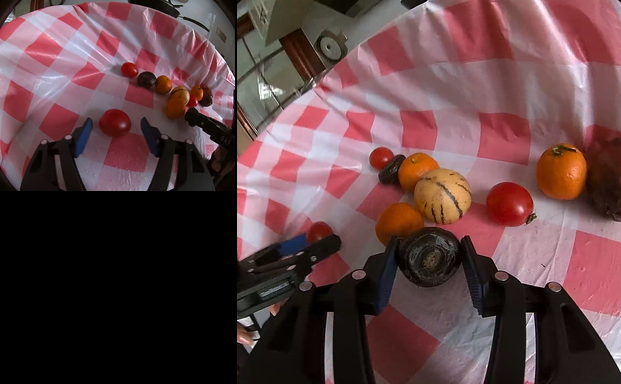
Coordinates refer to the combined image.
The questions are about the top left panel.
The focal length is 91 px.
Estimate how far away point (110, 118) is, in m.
0.101
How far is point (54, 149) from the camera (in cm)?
5.7
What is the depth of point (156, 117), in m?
0.146
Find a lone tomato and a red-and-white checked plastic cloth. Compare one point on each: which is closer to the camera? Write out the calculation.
Lone tomato: pixel (114, 124), depth ≈ 10.0 cm
Red-and-white checked plastic cloth: pixel (58, 61), depth ≈ 12.2 cm
Compare the depths: 10.0 < 12.2
Closer: lone tomato
